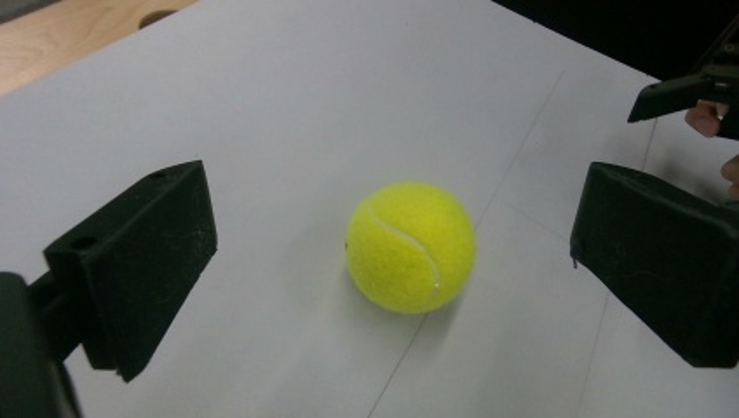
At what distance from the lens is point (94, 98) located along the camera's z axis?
24.9 cm

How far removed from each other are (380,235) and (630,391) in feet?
0.56

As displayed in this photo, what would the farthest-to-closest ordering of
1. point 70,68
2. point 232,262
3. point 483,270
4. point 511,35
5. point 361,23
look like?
point 511,35
point 361,23
point 70,68
point 483,270
point 232,262

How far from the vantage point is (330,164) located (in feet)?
0.84

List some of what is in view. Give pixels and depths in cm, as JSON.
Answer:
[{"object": "ball", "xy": [412, 246], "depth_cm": 16.6}]

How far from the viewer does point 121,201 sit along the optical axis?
0.07 metres

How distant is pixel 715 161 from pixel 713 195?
1.81 inches

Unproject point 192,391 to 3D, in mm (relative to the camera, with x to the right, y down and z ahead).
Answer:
(-81, 83, 171)

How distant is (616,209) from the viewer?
0.242 feet

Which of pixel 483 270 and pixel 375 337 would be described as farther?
pixel 483 270

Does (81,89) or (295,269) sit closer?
(295,269)

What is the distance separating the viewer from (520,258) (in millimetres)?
243

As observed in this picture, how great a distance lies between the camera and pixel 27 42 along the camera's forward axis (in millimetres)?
300

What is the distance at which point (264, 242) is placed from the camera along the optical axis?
0.712ft

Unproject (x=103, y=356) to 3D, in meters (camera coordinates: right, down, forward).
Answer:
(-0.043, 0.024, 0.060)

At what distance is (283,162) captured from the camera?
250 mm

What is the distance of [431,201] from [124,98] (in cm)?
22.1

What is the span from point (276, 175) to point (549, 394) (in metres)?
0.20
